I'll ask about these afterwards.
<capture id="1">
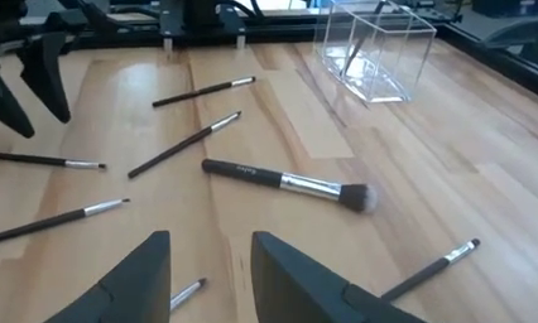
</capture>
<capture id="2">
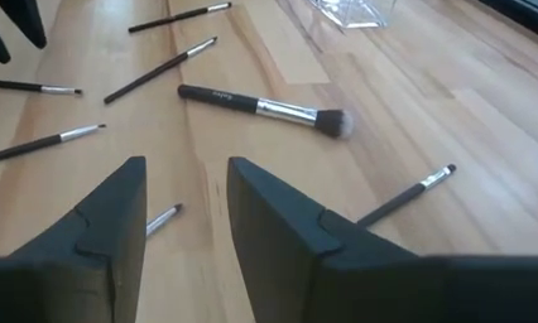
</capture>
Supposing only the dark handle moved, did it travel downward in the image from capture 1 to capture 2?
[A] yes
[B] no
[B]
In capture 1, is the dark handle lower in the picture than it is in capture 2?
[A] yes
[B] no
[A]
